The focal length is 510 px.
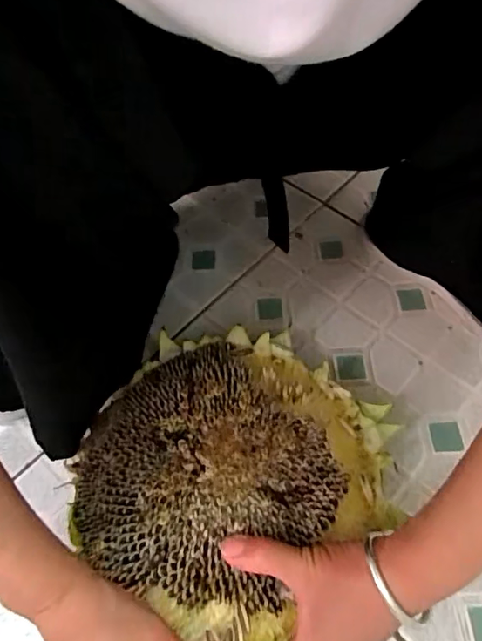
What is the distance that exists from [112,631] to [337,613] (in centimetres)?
13.2

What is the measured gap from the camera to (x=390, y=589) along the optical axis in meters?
0.28

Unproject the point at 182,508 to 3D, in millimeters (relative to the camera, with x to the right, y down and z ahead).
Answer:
(-40, 129, 350)

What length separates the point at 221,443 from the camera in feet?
1.23

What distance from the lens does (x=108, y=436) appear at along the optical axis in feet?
1.28

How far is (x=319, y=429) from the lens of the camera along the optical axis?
1.251 feet

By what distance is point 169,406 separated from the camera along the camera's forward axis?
0.39m

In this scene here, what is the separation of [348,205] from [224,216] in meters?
0.15

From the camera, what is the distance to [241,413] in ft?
1.26

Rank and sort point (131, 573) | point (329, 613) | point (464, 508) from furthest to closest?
1. point (131, 573)
2. point (329, 613)
3. point (464, 508)

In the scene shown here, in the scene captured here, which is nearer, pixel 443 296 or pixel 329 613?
pixel 329 613

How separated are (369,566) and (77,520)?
21.2 centimetres

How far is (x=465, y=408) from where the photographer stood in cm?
45.1

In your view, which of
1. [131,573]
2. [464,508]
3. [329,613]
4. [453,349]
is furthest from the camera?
[453,349]

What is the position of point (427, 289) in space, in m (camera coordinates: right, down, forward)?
(0.187, -0.031, 0.515)

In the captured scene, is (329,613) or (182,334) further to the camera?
(182,334)

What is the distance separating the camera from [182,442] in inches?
14.93

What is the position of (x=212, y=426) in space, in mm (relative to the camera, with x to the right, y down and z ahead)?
(-22, 80, 383)

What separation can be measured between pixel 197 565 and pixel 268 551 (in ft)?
0.16

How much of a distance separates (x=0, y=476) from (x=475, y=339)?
0.41m

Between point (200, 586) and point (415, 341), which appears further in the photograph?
point (415, 341)

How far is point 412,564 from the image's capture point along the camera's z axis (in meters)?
0.27

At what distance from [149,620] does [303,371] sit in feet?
0.73
